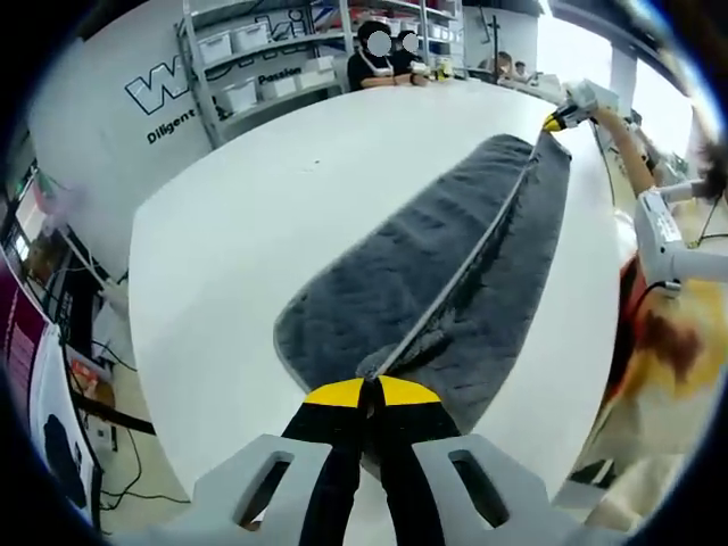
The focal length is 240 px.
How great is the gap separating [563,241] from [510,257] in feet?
0.41

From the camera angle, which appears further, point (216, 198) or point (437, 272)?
point (216, 198)

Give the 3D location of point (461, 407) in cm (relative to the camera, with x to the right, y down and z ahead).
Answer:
(7.7, 11.1, 16.6)

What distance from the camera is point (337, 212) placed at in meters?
0.34

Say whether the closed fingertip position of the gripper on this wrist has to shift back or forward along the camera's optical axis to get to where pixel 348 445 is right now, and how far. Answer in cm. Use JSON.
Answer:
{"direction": "back", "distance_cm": 6.3}

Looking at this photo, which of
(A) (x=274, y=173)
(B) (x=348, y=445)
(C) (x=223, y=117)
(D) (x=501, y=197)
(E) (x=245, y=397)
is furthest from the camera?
(C) (x=223, y=117)

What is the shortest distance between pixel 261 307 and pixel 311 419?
20.9cm

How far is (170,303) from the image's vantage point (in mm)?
274

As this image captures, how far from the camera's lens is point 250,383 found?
20.1cm

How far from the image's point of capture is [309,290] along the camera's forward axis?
25.4 cm

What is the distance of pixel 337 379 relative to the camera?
194 mm

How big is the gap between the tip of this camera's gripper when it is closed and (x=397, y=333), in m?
0.10

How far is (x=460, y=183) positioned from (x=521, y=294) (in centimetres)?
21.4

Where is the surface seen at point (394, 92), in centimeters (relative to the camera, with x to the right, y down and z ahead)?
(12.0, -83.0, 88.2)

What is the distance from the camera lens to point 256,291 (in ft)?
0.89

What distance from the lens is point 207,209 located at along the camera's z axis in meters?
0.41

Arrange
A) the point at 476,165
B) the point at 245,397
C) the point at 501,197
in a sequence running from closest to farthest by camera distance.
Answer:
the point at 245,397 → the point at 501,197 → the point at 476,165

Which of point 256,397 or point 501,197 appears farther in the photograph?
point 501,197

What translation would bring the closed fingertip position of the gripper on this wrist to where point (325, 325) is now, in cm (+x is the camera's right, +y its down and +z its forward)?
(-3.8, 0.1, 10.2)

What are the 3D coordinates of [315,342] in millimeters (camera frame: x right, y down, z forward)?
(-49, 66, 216)

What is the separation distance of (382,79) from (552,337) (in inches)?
58.10

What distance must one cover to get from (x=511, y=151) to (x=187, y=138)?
2586 mm

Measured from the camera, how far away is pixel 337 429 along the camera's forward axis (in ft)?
0.23

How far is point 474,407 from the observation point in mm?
165

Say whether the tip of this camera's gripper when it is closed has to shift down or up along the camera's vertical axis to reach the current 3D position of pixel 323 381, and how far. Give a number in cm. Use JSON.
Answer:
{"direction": "down", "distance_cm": 4.5}

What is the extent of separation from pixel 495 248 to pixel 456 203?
10.3cm

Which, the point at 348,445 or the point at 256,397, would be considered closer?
the point at 348,445
